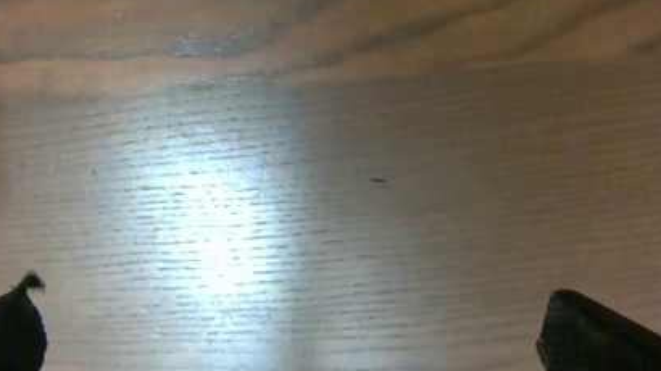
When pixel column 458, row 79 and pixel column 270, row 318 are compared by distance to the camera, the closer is pixel column 458, row 79.
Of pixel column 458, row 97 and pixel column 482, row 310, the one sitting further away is pixel column 482, row 310.
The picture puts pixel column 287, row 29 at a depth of 20.9 cm.
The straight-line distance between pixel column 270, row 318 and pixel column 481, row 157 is 13.4 cm.
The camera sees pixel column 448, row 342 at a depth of 28.5 cm.
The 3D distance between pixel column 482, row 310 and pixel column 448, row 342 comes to 2.6 cm.
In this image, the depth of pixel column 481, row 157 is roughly 23.6 cm.
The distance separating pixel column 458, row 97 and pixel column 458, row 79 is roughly 0.8 cm.
